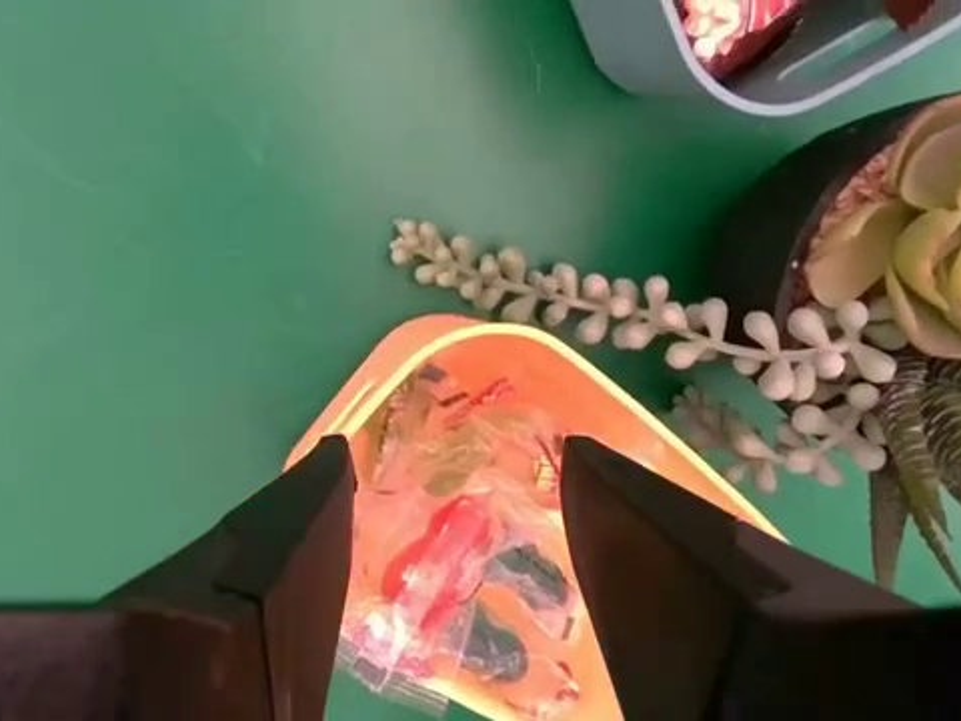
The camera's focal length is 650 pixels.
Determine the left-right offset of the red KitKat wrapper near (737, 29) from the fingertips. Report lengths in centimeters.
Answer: right by 7.3 cm
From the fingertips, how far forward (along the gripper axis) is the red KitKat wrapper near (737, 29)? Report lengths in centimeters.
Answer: 8.1 cm
